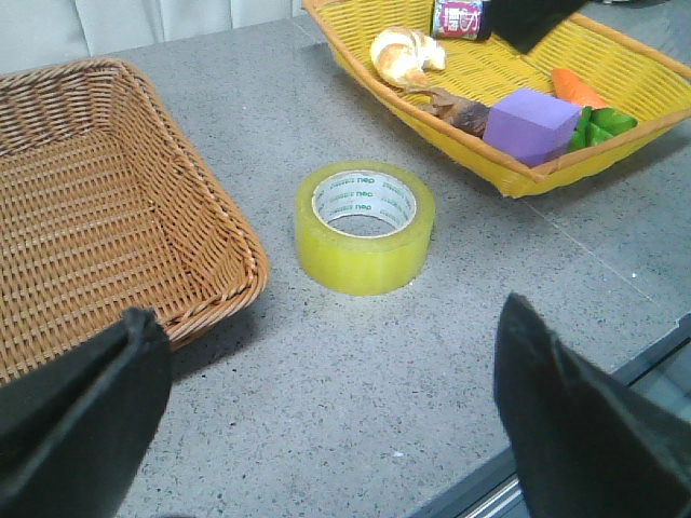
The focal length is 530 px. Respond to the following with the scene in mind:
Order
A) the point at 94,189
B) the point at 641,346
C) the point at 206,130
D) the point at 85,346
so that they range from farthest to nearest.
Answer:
1. the point at 206,130
2. the point at 94,189
3. the point at 641,346
4. the point at 85,346

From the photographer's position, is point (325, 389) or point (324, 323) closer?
point (325, 389)

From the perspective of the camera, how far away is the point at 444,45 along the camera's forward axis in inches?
27.68

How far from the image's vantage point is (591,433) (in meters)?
0.077

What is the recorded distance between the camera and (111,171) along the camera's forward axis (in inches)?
18.87

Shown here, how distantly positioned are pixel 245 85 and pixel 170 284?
322 millimetres

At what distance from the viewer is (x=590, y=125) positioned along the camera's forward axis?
1.689ft

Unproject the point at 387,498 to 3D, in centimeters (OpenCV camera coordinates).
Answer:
(2.3, 14.8, 30.0)

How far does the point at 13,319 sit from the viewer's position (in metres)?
0.361

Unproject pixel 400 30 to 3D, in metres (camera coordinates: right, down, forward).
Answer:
(0.061, -0.233, 0.605)

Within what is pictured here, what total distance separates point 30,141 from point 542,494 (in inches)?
21.36

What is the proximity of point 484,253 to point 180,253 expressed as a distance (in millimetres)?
244

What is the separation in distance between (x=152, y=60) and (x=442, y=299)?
0.487 meters

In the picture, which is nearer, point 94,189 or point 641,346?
point 641,346

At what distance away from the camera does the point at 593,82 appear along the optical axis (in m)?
0.614

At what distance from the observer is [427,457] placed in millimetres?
317

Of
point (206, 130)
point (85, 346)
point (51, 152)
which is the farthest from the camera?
point (206, 130)

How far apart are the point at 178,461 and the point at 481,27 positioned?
61.2 centimetres

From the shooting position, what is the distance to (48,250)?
16.01 inches

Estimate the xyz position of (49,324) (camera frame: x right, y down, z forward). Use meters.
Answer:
(-0.199, 0.060, 0.358)

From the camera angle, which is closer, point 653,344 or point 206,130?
point 653,344

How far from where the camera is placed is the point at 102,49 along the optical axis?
2.181 ft

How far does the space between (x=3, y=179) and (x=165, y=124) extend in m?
0.157
